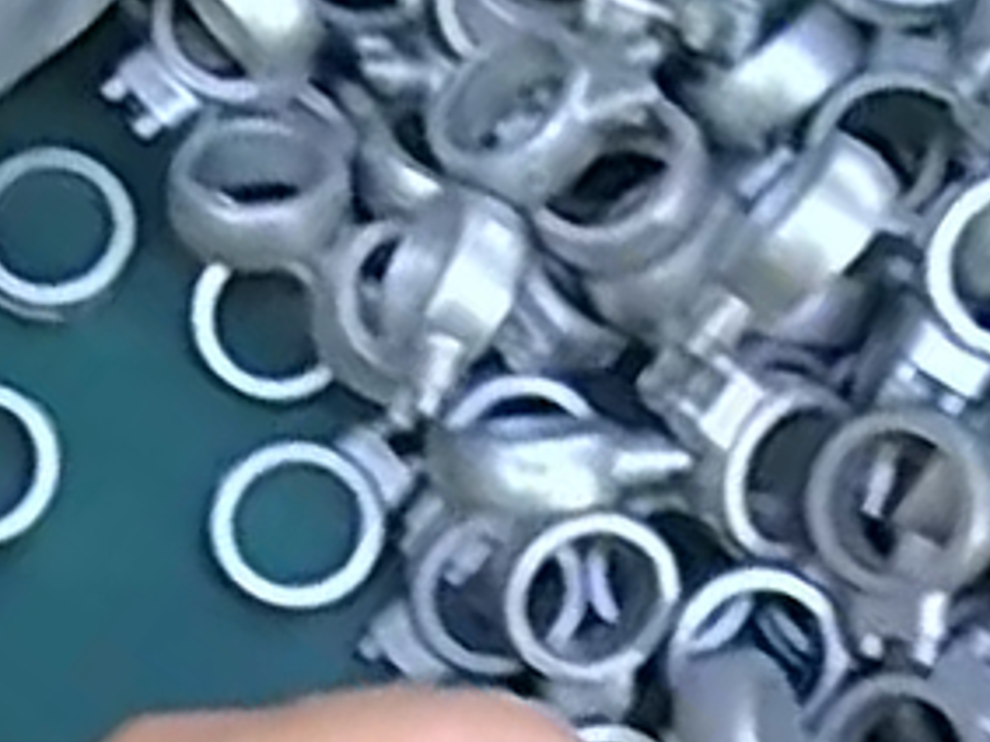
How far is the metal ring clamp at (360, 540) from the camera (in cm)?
32.5
